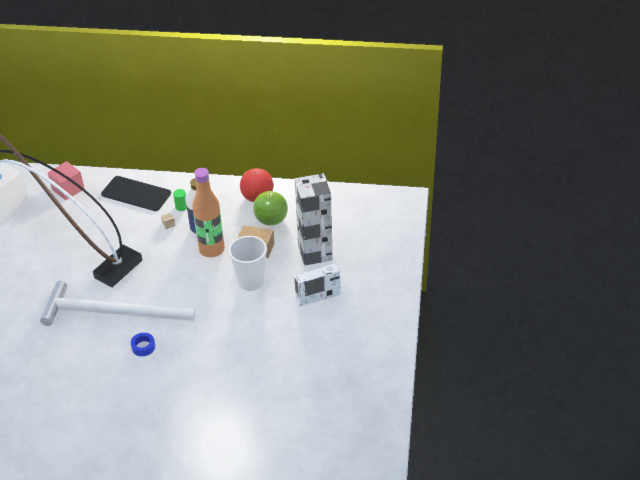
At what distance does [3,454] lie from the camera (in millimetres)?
2047

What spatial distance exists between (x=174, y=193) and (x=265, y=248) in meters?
0.341

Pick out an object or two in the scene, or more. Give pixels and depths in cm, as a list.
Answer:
- box [317,285]: 227.5 cm
- block [65,183]: 253.7 cm

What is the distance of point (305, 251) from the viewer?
2.358 meters

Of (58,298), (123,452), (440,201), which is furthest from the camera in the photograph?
(440,201)

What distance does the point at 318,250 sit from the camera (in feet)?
7.759

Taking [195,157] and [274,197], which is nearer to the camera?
[274,197]

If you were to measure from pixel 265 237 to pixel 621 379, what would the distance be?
123.4 centimetres

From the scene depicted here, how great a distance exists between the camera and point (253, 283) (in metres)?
2.319

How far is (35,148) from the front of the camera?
3061mm

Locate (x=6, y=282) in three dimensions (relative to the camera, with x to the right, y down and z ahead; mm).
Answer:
(-704, 95, 2375)

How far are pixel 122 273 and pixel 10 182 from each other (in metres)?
0.368

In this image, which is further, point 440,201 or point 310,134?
point 440,201

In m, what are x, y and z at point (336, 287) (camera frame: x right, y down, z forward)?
(0.036, 0.103, 2.302)

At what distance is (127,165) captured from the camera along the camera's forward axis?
10.051 ft

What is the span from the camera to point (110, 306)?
89.89 inches

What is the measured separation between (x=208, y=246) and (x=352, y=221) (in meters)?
0.348

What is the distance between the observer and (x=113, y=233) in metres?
2.480
